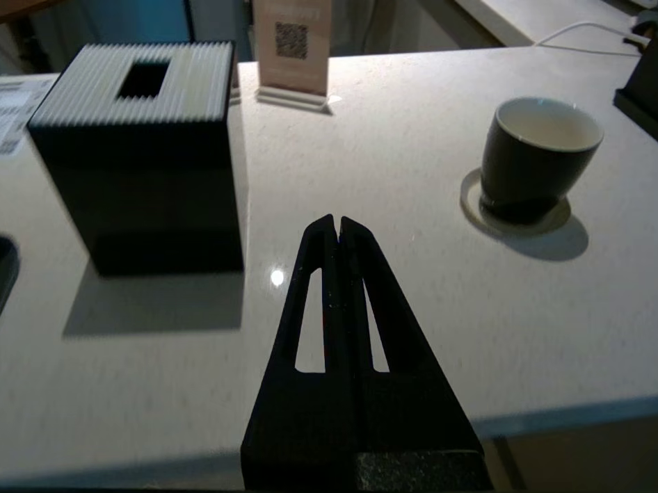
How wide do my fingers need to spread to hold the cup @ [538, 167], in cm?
9 cm

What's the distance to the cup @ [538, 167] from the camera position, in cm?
39 cm

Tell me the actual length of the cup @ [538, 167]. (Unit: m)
0.12 m

